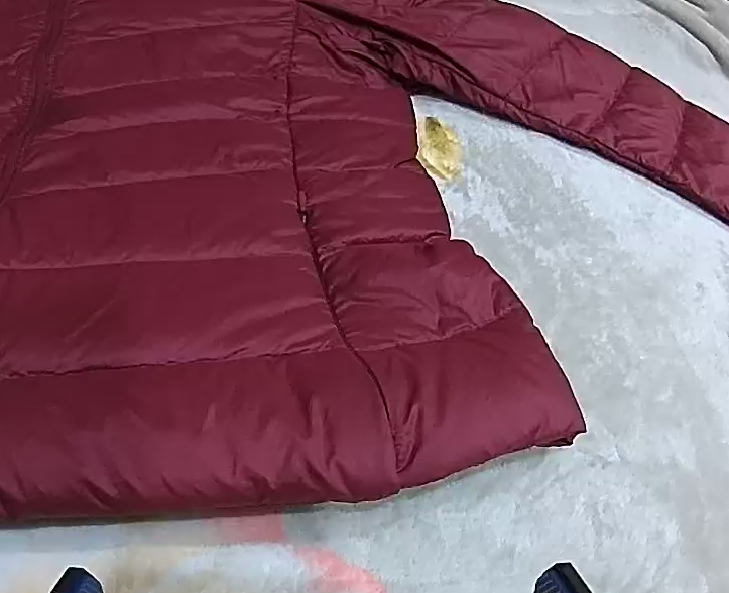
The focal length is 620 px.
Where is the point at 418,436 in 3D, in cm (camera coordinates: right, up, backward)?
(1.9, -4.8, -21.3)

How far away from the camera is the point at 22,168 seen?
31.1cm

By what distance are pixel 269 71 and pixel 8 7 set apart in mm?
346

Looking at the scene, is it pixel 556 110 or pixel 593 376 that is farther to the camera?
pixel 556 110

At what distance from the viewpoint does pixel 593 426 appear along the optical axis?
26.5 centimetres

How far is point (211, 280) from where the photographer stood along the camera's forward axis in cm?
26.8

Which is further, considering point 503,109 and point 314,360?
point 503,109

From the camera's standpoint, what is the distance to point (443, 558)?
21.9cm

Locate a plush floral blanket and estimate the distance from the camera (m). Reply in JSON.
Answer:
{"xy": [717, 380], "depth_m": 0.292}

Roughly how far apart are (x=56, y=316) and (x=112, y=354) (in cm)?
3.6

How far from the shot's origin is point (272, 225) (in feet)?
0.969

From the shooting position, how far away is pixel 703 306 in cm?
32.8

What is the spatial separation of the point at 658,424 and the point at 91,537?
10.03 inches

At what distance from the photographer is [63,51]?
0.409m

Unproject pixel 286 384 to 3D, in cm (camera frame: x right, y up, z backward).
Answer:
(-2.8, -3.2, -22.4)

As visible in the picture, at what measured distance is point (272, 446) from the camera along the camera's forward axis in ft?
0.679

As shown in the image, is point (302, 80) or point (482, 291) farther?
point (302, 80)
